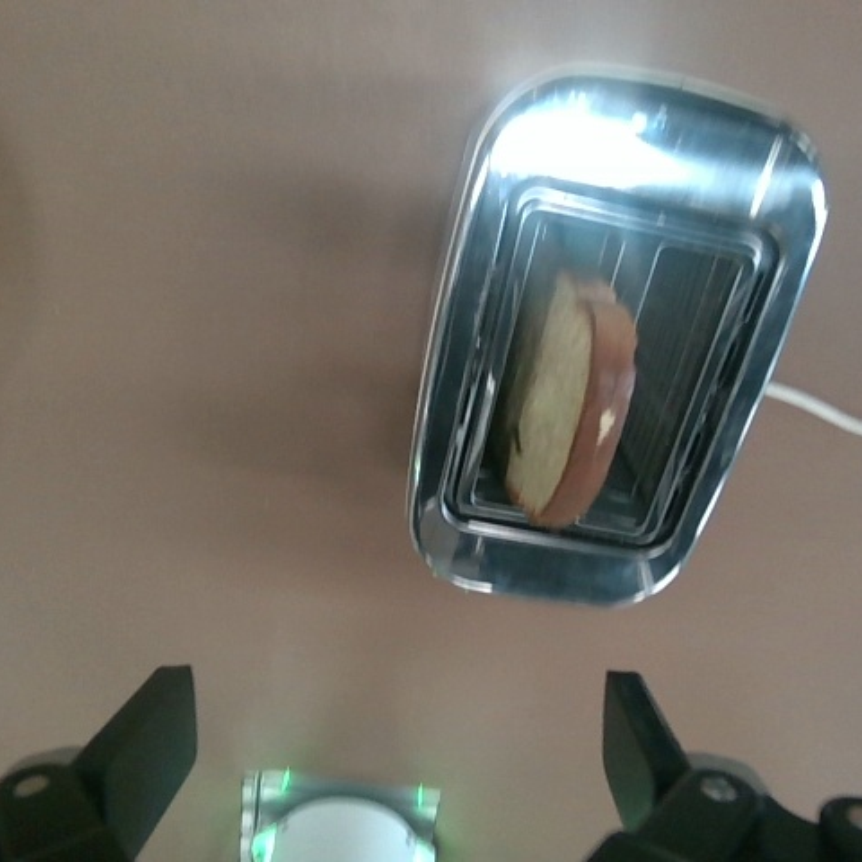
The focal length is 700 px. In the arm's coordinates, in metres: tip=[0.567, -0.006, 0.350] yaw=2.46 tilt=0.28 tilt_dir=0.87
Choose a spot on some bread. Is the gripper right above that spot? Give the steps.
Bread: at (575, 367)
Going straight down, the gripper lands at: (427, 416)
Error right in the image ≈ 0.061 m
Error up in the image ≈ 0.036 m
Image right, in the arm's axes = (cos(yaw), sin(yaw)) = (cos(2.46), sin(2.46)) = (-0.777, 0.630)
Image up, in the arm's axes = (-sin(yaw), cos(yaw)) = (-0.630, -0.777)
Move = error right × image right + error up × image up = 0.061 × (-0.777, 0.630) + 0.036 × (-0.630, -0.777) = (-0.070, 0.010) m
Target = tip + move = (0.567, -0.006) + (-0.070, 0.010) = (0.497, 0.004) m
Length of the move = √((-0.070)² + 0.010²) = 0.071 m
Lined up (within 0.02 m)? 0.071 ≥ 0.02, so no
